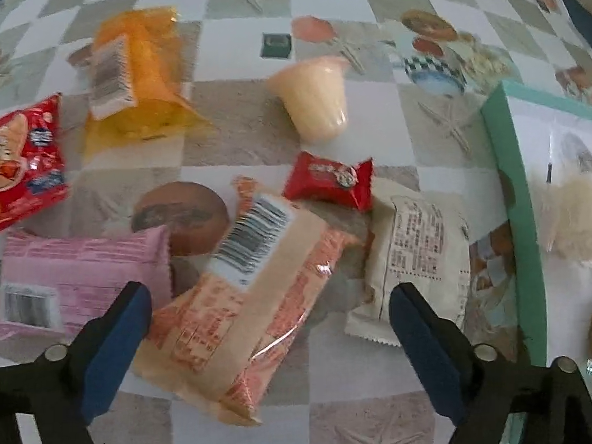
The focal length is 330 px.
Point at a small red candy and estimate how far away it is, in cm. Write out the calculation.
Location: (330, 181)
Edge pixels: (289, 176), (371, 186)
Apparent size = sqrt((371 - 289)^2 + (186 - 176)^2) = 83 px
True size: about 4.2 cm
Distance from the camera = focal length * true size / apparent size = 330 * 4.2 / 83 = 16.7 cm
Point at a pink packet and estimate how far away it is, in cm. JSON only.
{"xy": [79, 278], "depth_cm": 11.7}
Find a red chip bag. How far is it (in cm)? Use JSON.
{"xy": [16, 173], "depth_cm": 13.7}
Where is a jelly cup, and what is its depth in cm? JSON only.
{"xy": [317, 99], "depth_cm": 15.4}
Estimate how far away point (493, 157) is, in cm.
17.4
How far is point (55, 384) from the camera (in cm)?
5.5
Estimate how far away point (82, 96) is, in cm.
19.4
